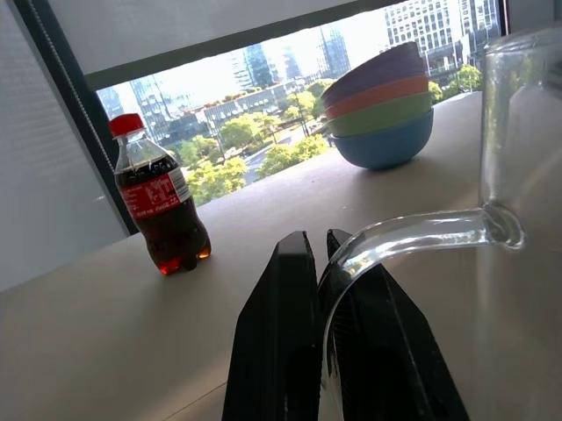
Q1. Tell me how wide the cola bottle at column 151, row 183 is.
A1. 5.6 centimeters

